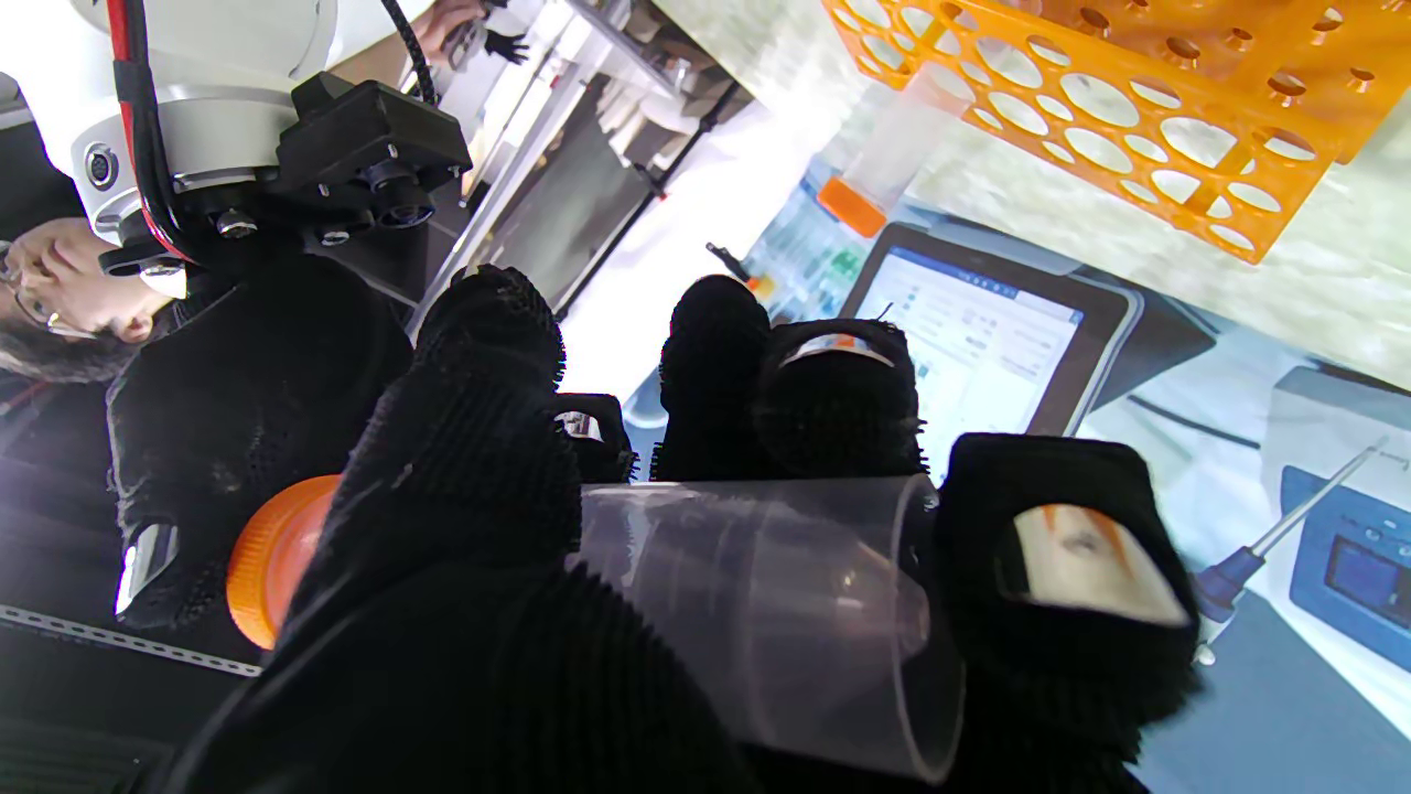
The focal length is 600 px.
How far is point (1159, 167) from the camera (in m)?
0.215
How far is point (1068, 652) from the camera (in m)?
0.064
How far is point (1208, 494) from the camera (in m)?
0.523
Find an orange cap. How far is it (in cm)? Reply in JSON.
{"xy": [840, 200], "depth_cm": 28.6}
